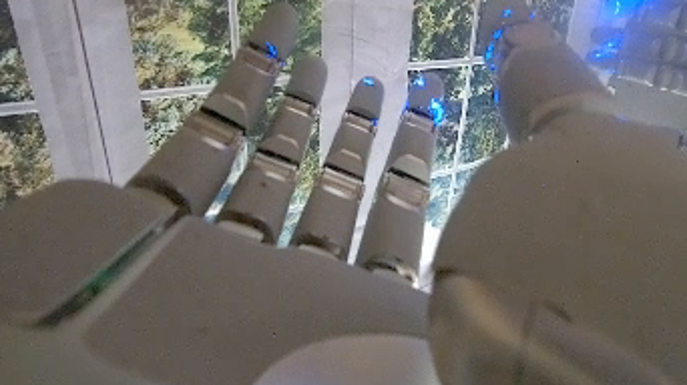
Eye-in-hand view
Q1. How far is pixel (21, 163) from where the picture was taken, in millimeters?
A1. 525 mm

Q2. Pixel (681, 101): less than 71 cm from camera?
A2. yep

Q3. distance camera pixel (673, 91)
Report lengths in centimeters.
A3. 29.9 cm

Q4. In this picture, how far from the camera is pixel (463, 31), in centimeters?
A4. 69.1 cm

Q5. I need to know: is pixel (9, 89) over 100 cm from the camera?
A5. nope

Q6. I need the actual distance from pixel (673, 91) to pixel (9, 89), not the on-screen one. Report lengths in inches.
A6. 23.9 in

